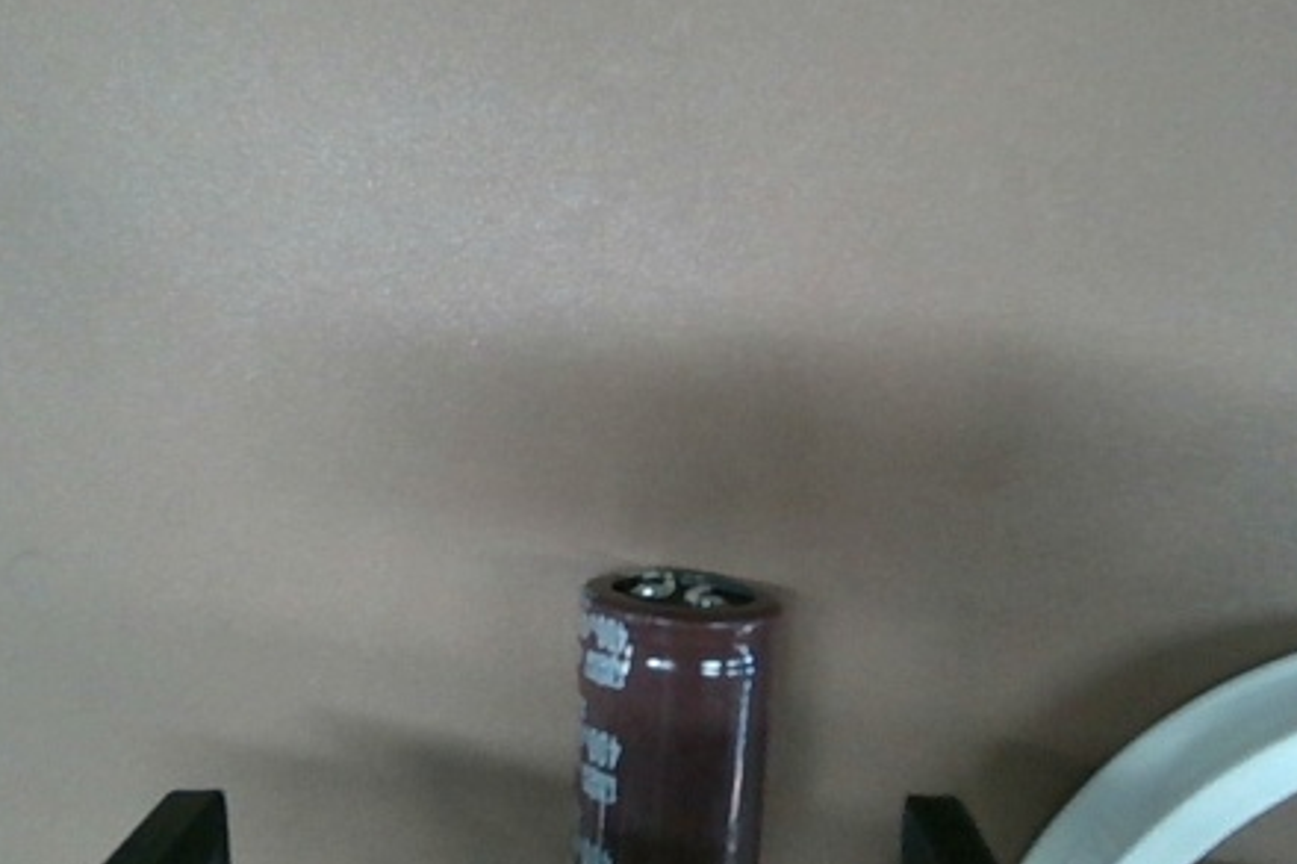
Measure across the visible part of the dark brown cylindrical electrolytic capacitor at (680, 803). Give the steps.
True size ≈ 2.7 cm
Endpoints: (576, 795), (758, 810)
Size in the image = √((758 - 576)² + (810 - 795)²) = 183 px
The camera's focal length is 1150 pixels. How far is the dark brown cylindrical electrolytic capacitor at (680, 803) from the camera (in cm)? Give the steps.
Distance from the camera = focal length · true size / size in the image = 1150 · 2.7 / 183 = 17.0 cm
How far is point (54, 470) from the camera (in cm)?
19.2
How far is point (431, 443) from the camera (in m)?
0.187
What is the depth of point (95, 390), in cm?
19.0
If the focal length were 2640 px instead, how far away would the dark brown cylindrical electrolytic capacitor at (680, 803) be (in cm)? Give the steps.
Distance from the camera = focal length · true size / size in the image = 2640 · 2.7 / 183 = 39.0 cm
